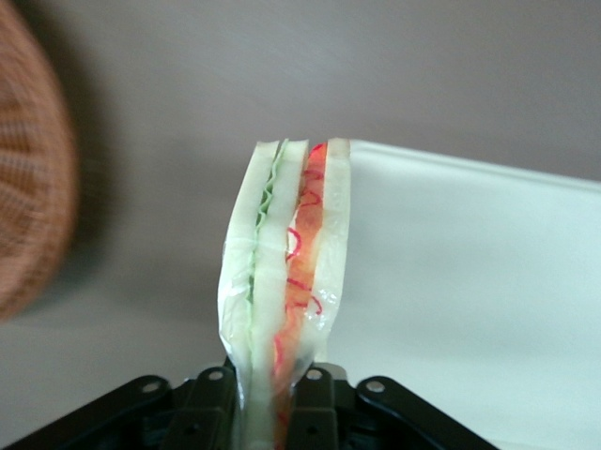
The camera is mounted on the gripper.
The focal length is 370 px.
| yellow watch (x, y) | not in the image |
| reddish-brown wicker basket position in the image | column 29, row 187 |
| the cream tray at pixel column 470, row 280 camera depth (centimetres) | 29.2 |
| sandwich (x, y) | column 286, row 273 |
